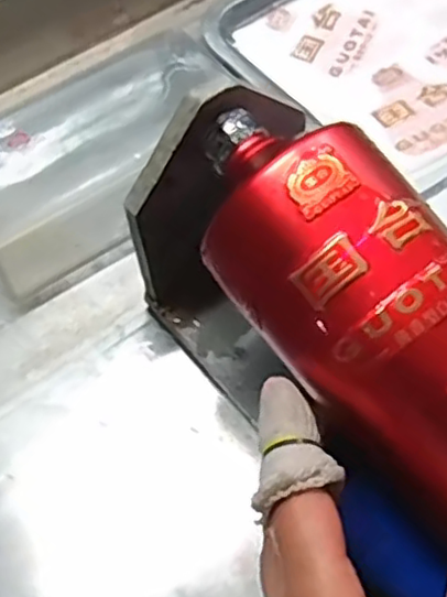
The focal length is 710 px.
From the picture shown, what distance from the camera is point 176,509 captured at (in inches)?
13.23

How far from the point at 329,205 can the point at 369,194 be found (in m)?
0.01

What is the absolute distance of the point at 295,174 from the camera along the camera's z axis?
0.843 feet

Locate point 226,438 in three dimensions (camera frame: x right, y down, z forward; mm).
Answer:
(1, 71, 353)

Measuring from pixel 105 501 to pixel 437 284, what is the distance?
0.19 meters

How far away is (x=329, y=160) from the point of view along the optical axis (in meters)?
0.26

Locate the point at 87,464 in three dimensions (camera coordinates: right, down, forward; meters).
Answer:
(-0.068, 0.083, 0.349)

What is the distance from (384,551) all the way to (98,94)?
296 mm

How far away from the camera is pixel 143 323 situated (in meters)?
0.39

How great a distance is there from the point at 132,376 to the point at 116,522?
7.8cm

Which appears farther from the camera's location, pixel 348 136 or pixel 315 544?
pixel 348 136

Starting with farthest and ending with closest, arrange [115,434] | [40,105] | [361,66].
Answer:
[361,66], [40,105], [115,434]

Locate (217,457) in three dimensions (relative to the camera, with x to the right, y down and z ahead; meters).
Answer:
(-0.003, 0.080, 0.349)

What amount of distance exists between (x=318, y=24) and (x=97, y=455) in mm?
338

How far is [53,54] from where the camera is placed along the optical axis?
53.5cm

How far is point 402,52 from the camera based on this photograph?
1.607 feet

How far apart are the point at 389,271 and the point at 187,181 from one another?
112 mm

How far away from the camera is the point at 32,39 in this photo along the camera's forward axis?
0.52 metres

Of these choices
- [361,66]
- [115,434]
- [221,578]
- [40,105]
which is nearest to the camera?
[221,578]

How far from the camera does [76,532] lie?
331 mm

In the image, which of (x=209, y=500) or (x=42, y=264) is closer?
(x=209, y=500)

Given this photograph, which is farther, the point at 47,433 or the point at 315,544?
the point at 47,433

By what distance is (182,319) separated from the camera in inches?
15.11
